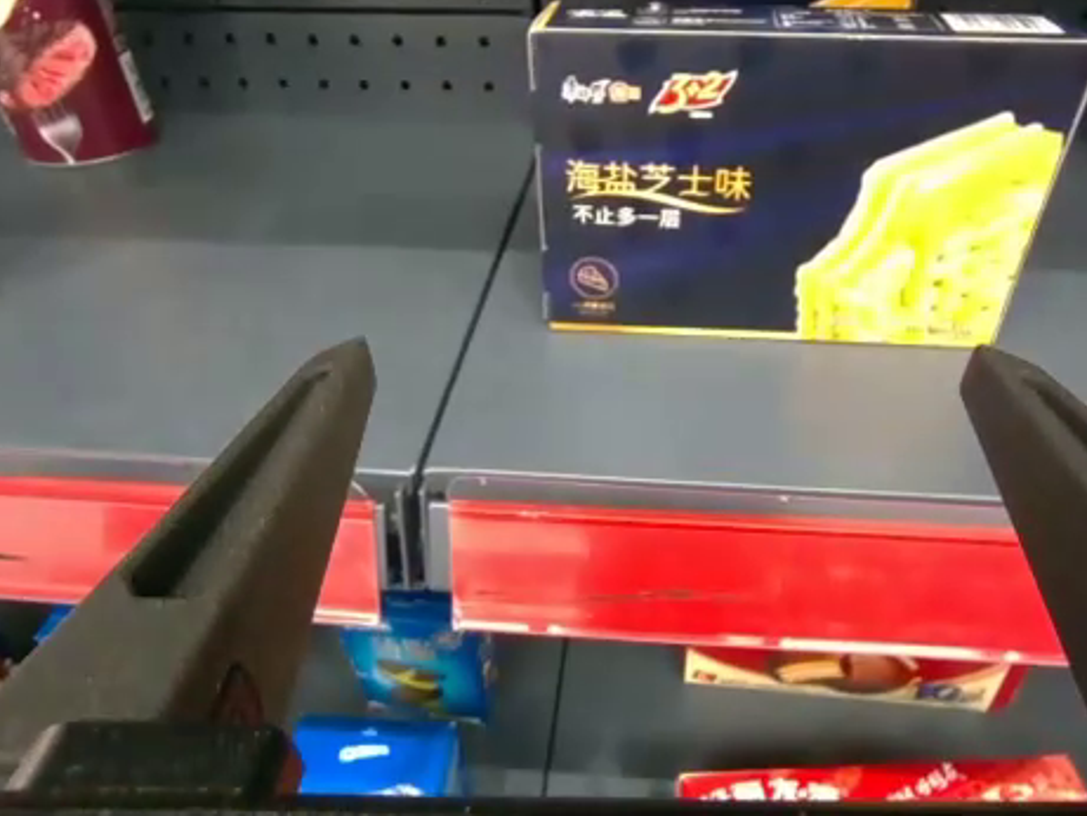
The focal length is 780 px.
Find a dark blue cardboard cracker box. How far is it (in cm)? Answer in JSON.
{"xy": [802, 156], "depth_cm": 25.3}
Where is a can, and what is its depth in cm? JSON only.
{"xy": [34, 12], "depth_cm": 35.5}
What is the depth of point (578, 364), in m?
0.283
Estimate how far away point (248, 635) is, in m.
0.079
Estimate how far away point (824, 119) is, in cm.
24.5
